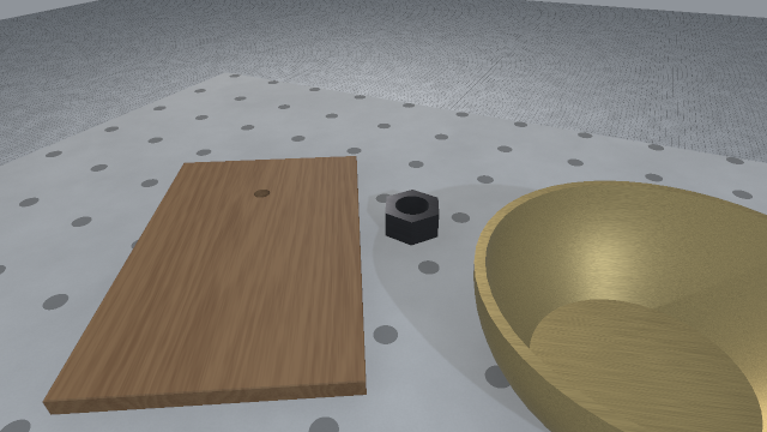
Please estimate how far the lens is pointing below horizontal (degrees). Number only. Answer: 34
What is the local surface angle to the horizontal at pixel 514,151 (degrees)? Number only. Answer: 0
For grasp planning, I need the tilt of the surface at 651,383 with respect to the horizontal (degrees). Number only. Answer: 0
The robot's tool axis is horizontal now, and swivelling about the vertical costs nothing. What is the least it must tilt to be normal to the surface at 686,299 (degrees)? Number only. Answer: 40
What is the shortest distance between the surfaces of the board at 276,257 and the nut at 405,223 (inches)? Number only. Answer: 0.6
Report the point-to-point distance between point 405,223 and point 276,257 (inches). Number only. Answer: 3.0
